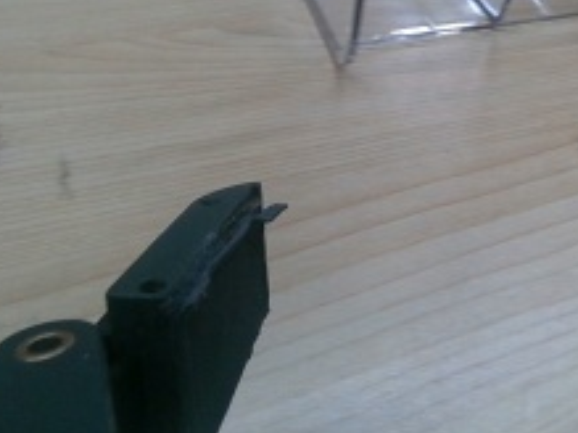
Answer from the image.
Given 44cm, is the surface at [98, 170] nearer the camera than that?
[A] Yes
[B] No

[A]

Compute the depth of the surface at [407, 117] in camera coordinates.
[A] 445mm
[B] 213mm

[B]

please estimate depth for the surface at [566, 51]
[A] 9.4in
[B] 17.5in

[A]

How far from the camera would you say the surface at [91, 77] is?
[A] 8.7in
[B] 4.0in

[A]

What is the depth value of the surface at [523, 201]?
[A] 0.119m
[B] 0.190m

[B]

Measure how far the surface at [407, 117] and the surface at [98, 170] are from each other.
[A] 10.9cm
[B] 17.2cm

[A]

